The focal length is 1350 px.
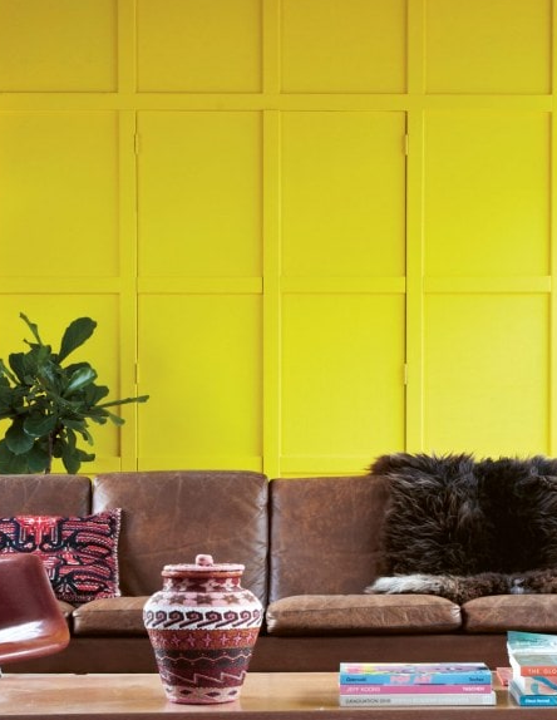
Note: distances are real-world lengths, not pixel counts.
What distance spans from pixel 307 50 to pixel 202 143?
71cm

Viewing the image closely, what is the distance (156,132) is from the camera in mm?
6822

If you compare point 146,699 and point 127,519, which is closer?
point 146,699

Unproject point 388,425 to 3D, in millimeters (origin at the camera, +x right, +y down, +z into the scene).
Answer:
(552, 332, 6803)

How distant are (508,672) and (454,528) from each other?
1661mm

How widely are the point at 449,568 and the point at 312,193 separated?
8.88 ft

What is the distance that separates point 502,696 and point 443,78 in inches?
179

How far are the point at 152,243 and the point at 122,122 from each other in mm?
625

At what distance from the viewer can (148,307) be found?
6808 mm

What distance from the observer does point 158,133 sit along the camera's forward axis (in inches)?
269

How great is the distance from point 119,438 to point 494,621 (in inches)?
120

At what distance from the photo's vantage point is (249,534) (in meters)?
4.77

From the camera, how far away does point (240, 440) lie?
6.82 metres

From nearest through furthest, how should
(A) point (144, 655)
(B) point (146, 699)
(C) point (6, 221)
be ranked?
(B) point (146, 699)
(A) point (144, 655)
(C) point (6, 221)

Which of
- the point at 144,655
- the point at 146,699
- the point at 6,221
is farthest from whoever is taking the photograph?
the point at 6,221

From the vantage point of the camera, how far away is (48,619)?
379cm

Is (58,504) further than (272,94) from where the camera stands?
No

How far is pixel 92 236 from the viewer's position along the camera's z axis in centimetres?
680

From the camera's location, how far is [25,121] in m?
6.81

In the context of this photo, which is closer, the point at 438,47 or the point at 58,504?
the point at 58,504

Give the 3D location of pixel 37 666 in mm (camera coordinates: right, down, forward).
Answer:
(-754, 958, 4182)

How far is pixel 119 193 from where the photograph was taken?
6.80 m

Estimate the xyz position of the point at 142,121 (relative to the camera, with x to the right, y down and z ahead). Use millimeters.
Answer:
(-682, -1195, 6828)
